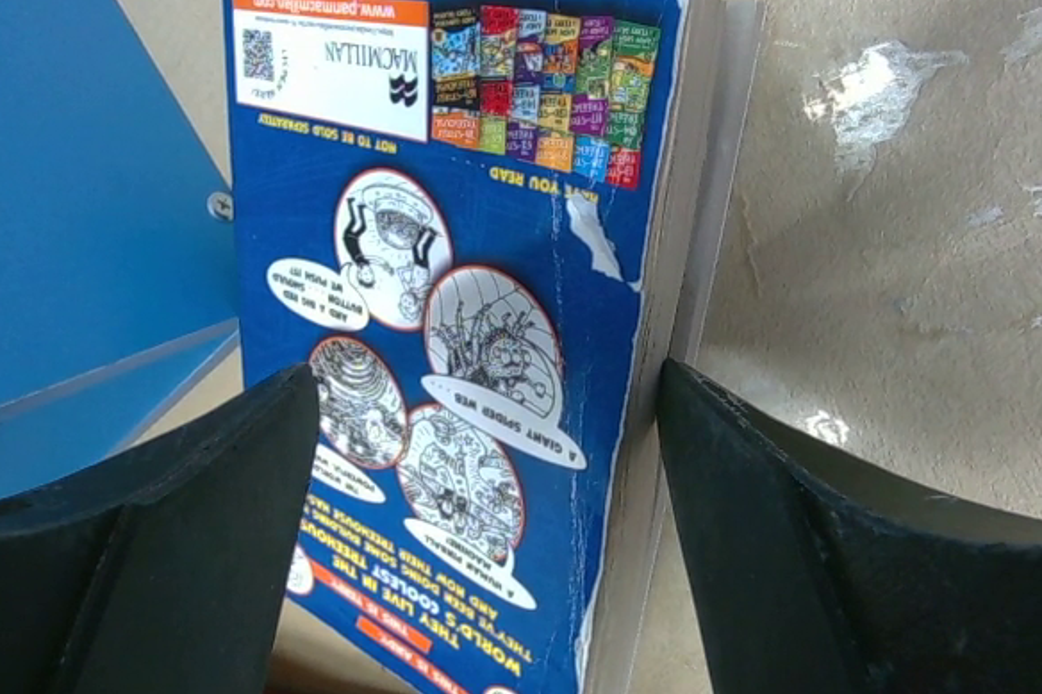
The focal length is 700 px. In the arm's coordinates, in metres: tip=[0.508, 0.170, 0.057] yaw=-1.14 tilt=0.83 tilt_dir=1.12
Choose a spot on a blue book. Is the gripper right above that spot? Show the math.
Blue book: at (459, 266)
Where the gripper would land: (494, 373)
Offset right in the image ≈ -0.008 m
Offset up in the image ≈ 0.023 m
Image right, in the arm's axes = (cos(yaw), sin(yaw)) = (cos(-1.14), sin(-1.14)) = (0.418, -0.909)
Image up, in the arm's axes = (-sin(yaw), cos(yaw)) = (0.909, 0.418)
Move = offset right × image right + offset up × image up = -0.008 × (0.418, -0.909) + 0.023 × (0.909, 0.418) = (0.018, 0.017) m
Target = tip + move = (0.508, 0.170) + (0.018, 0.017) = (0.526, 0.187) m
Length of the move = √(0.018² + 0.017²) = 0.025 m
Lined up (within 0.02 m)? 0.025 ≥ 0.02, so no
